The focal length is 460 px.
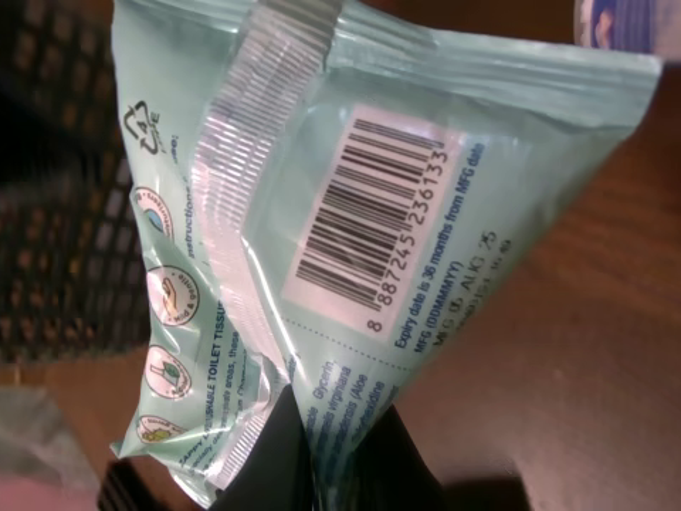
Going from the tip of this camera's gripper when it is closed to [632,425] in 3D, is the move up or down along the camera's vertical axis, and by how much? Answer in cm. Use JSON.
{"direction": "down", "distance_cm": 5.9}

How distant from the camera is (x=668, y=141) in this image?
0.27 m

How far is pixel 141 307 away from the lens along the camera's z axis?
0.54 meters

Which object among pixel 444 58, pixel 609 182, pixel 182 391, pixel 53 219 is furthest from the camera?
pixel 53 219

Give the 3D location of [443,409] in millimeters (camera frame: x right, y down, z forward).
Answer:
(73, 109, 328)

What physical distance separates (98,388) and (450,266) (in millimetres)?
762

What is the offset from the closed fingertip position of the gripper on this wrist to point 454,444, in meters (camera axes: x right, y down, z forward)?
(0.082, 0.096, 0.223)

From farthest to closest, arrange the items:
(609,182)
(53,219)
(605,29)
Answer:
(53,219)
(609,182)
(605,29)

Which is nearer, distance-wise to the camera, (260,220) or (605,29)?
(260,220)

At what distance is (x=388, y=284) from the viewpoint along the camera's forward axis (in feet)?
0.21

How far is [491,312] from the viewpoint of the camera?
1.046 ft

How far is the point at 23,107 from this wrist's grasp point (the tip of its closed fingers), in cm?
18.1

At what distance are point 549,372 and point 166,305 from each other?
0.850 ft

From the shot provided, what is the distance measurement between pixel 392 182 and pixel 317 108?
0.02 m

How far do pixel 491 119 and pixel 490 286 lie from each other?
0.87 inches

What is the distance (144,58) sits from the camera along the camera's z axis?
75 millimetres

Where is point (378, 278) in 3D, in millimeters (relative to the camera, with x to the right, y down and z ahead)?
(5, 3, 64)

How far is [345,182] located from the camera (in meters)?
0.06

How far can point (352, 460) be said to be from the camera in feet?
0.24

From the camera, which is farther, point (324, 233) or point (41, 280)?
point (41, 280)

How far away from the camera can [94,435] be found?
0.67 meters

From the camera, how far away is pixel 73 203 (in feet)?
1.47

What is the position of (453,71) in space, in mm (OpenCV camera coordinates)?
(15, -24, 61)

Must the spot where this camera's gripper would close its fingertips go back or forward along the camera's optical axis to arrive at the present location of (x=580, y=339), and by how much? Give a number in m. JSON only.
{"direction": "forward", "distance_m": 0.186}

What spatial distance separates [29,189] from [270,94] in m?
0.17

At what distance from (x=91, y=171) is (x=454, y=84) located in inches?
6.82

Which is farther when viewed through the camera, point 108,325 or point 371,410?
point 108,325
